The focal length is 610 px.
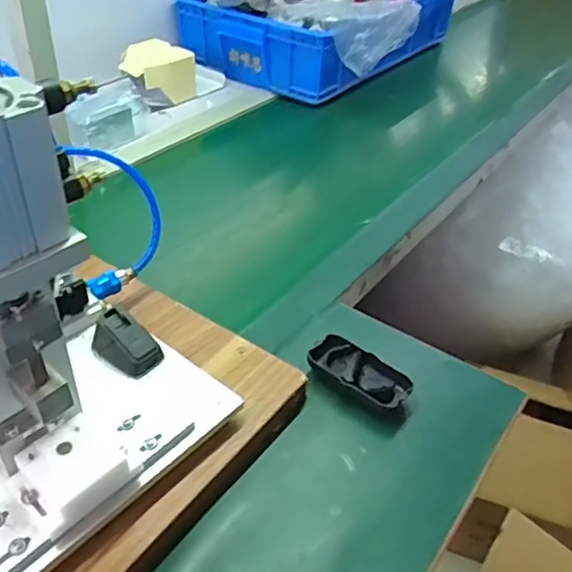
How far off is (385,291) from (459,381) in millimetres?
856

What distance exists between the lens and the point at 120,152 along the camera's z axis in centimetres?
102.3

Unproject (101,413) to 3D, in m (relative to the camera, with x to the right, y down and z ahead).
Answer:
(-0.158, 0.109, 0.521)

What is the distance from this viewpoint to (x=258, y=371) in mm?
621

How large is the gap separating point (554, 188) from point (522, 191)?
6.8 centimetres

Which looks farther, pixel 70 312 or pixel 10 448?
pixel 70 312

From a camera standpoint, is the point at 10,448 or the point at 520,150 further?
the point at 520,150

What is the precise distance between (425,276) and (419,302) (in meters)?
0.08

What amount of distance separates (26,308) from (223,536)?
0.859ft

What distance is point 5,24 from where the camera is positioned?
78.9 centimetres

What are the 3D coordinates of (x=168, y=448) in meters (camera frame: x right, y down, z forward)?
(-0.098, 0.136, 0.508)

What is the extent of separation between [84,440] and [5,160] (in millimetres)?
257

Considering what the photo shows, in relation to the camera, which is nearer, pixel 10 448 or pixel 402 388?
pixel 10 448

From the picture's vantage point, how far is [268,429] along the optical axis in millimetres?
573

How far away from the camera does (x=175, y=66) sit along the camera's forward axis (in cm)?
111.2

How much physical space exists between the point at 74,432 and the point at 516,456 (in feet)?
3.67

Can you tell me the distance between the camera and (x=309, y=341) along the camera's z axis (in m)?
0.70

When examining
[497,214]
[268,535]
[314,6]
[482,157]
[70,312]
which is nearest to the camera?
[268,535]

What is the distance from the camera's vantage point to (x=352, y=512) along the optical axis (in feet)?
1.77

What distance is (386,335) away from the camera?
0.70 meters

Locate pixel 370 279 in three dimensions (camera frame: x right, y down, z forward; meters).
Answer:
(0.118, -0.009, 0.848)

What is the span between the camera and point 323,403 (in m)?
0.62

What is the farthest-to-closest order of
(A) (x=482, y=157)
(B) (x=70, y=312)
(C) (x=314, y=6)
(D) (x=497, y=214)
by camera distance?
(D) (x=497, y=214) → (C) (x=314, y=6) → (A) (x=482, y=157) → (B) (x=70, y=312)
